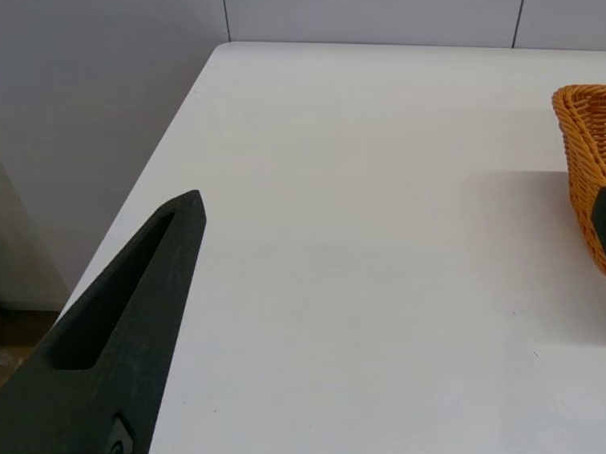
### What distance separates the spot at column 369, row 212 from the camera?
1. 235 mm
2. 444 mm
2.

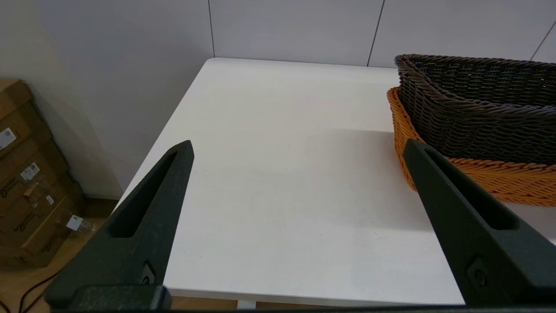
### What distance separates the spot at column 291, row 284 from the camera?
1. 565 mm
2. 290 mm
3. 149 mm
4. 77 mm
2.

